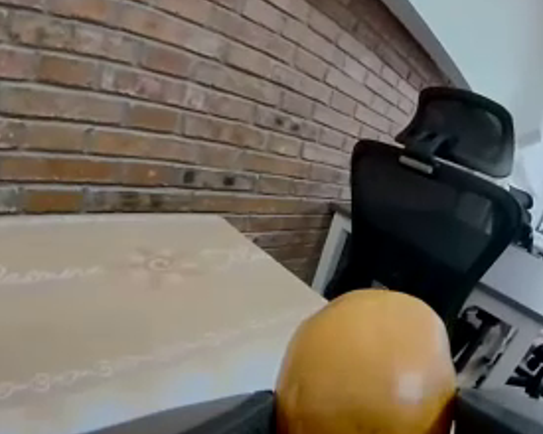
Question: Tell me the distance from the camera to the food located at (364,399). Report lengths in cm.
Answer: 7.1

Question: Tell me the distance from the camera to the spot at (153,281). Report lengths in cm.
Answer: 37.9

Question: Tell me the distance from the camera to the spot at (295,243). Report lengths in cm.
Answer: 106.5

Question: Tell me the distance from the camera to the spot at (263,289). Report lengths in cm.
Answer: 41.5

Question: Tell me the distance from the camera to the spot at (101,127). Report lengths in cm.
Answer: 59.4

